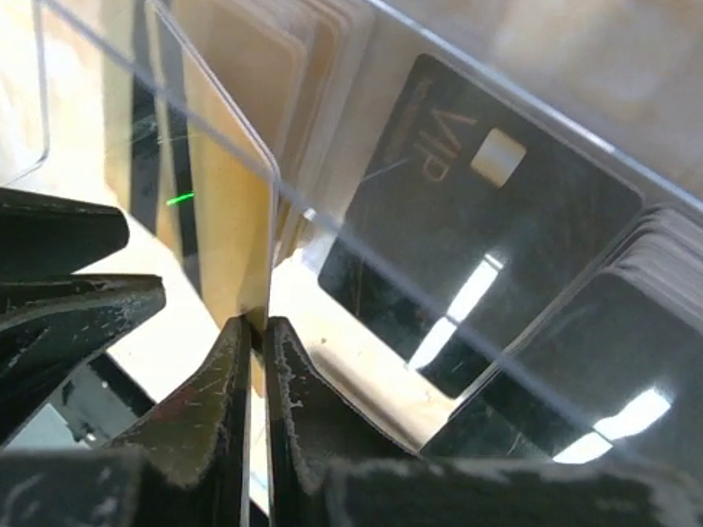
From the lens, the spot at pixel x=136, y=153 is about 0.170 meters away.
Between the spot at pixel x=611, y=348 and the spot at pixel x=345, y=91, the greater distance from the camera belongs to the spot at pixel x=345, y=91.
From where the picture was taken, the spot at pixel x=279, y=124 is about 0.131 meters away.
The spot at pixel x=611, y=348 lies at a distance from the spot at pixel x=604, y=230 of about 0.028 meters.
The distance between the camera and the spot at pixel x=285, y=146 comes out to 0.136 meters.
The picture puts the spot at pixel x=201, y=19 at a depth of 0.128 meters.
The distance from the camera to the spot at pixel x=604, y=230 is 0.132 meters.
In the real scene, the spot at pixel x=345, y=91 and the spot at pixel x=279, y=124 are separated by 0.025 meters, point to point.
